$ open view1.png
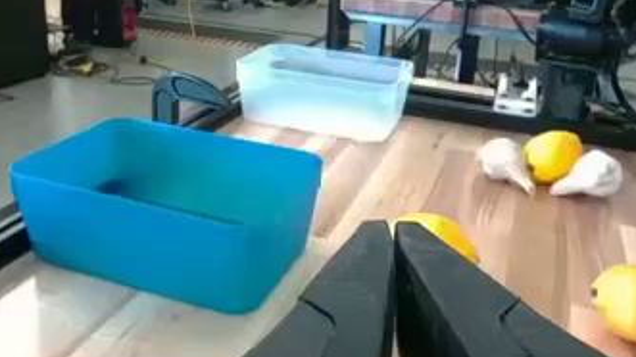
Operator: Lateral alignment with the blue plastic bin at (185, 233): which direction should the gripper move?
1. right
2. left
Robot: 2
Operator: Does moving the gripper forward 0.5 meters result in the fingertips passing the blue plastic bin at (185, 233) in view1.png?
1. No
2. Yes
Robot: 2
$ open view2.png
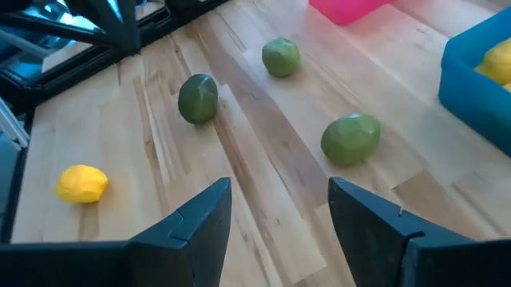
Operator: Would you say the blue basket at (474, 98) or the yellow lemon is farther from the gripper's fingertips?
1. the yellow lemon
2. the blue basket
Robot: 1
